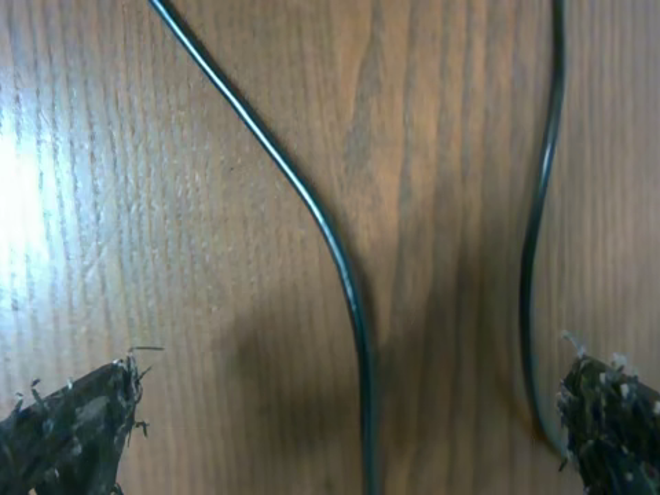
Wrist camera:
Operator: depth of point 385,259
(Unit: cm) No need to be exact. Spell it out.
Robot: Sixteen centimetres.
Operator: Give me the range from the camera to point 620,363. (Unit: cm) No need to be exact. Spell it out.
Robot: Twenty centimetres.
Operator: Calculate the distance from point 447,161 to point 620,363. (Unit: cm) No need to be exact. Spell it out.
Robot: Thirteen centimetres.
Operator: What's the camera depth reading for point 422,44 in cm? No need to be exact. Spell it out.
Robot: Sixteen centimetres.
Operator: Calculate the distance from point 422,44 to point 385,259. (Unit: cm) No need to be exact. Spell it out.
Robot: Eight centimetres.
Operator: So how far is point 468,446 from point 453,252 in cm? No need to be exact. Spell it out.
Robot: Eight centimetres.
